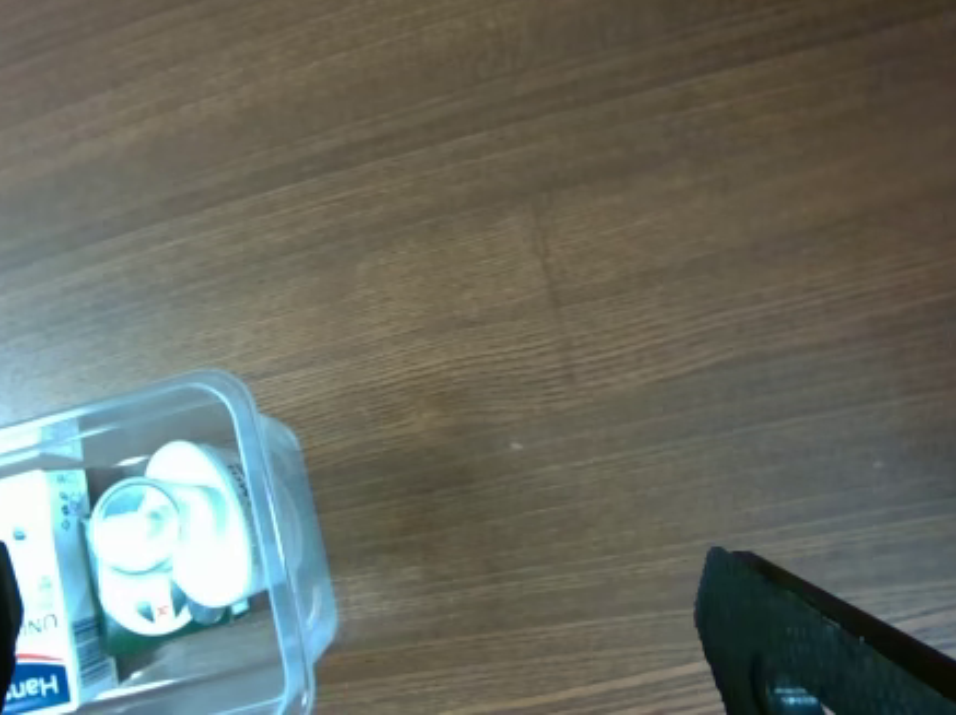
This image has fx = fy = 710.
- How far ahead of the fingertips is the white soap-type box located at (x=25, y=510), measured along the gripper's pointing direction?
- roughly 18.5 cm
- Which way should the end effector shift to line up with the white soap-type box located at (x=25, y=510), left or right?
- left
